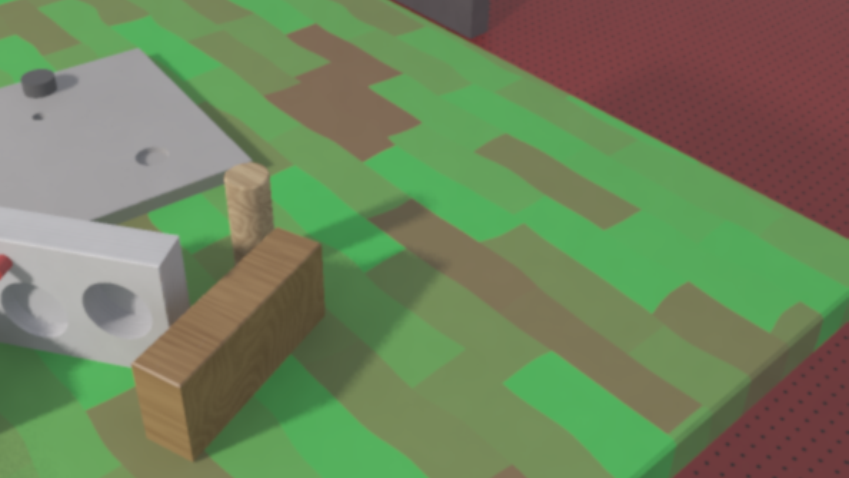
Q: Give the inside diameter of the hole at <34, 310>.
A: Approximately 3.5 centimeters.
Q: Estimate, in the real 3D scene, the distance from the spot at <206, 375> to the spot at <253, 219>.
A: Approximately 10.2 centimeters.
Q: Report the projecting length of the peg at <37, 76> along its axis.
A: Approximately 1.0 centimeters.
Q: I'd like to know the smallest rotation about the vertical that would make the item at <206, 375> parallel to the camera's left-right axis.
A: Approximately 62 deg.
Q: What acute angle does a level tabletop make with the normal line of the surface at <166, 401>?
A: Approximately 0 deg.
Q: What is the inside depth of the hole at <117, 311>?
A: Approximately 1.6 centimeters.
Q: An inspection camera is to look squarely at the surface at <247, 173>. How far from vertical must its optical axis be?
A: Approximately 0 deg.
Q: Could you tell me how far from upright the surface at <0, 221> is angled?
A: Approximately 90 deg.
